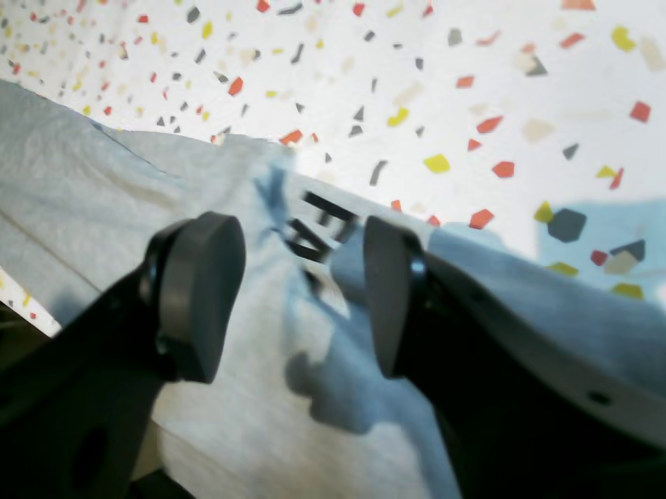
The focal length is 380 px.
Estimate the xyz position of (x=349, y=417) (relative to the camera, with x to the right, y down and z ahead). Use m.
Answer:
(0.007, 0.079, 0.181)

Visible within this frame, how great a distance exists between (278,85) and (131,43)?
168mm

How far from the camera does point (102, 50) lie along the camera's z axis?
12.77 inches

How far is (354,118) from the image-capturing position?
21.9cm

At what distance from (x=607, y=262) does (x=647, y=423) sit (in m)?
0.132

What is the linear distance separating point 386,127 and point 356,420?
151 mm

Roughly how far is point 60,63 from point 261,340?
365 mm

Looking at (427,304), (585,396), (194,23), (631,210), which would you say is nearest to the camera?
(585,396)

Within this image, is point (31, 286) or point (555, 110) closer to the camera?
point (555, 110)

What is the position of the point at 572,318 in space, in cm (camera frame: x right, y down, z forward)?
(8.9, 2.6, 15.3)

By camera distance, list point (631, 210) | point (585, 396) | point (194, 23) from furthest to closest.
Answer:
point (194, 23) → point (631, 210) → point (585, 396)

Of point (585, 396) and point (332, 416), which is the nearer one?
point (585, 396)

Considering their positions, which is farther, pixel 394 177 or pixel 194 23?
pixel 194 23

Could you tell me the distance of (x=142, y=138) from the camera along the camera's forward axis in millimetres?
282

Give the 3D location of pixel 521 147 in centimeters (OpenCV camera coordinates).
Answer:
(8.4, -4.6, 18.2)

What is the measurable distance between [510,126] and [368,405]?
14.5cm

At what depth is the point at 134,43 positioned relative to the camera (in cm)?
30.6

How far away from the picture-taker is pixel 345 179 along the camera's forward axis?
0.215 metres

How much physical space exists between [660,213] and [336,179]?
0.138 m

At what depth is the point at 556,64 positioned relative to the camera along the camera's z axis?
18.1 cm

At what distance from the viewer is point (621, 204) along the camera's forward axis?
0.536 feet

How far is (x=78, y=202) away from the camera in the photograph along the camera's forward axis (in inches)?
11.50

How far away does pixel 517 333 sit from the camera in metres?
0.069
